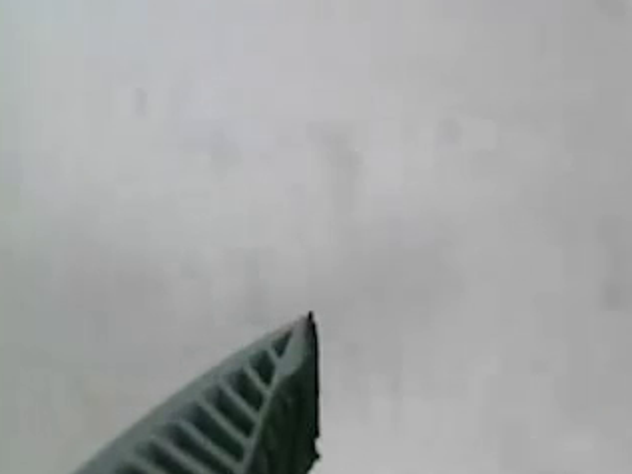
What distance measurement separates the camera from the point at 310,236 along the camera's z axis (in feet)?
0.571

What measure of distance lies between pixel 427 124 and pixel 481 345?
43 mm

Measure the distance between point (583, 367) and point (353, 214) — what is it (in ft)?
0.167

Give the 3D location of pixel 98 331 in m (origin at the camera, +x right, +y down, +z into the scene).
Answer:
(-0.042, 0.018, 0.178)

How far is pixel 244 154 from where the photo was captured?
0.176 meters

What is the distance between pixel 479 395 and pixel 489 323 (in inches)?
0.52

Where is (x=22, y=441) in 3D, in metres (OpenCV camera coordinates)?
(-0.056, 0.039, 0.179)

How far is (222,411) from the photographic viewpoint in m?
0.111

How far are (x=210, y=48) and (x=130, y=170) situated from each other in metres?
0.029

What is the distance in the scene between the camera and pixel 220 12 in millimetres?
178

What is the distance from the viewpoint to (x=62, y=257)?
0.180 metres

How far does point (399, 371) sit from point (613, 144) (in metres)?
0.058

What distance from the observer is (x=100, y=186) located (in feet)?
0.590

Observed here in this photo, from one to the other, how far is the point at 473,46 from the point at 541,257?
42mm

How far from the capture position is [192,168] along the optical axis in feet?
0.583

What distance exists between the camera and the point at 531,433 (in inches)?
6.60

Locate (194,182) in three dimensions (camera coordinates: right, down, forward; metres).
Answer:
(-0.024, -0.011, 0.177)

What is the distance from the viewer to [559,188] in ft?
0.553
